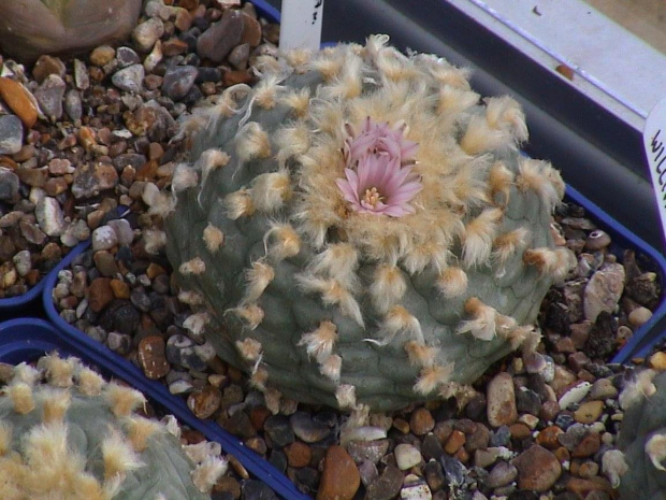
Checking the white woolly tuft near (332, 295) against the gray stone near (221, 37), the one with less depth is the white woolly tuft.
Seen from the camera, the pebble near (604, 290) lies at a depth of 0.308 m.
The cactus near (360, 229) lies at roughly 0.245 m from the camera.
When the spot at (635, 272) and the spot at (433, 204) are compared by camera distance, the farther is the spot at (635, 272).
The cactus near (360, 229) lies at a distance from the white woolly tuft near (332, 295) of about 0.013 m.
